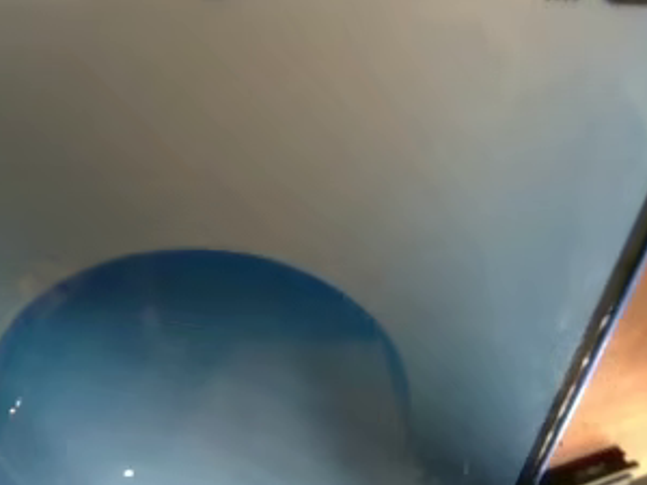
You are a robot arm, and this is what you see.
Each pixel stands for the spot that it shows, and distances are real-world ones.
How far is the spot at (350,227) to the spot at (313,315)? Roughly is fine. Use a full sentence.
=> The real-world distance between the spot at (350,227) and the spot at (313,315) is approximately 0.01 m.
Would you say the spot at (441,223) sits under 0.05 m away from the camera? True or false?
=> false
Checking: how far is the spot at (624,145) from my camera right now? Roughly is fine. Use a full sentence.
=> The spot at (624,145) sits 0.07 m from the camera.
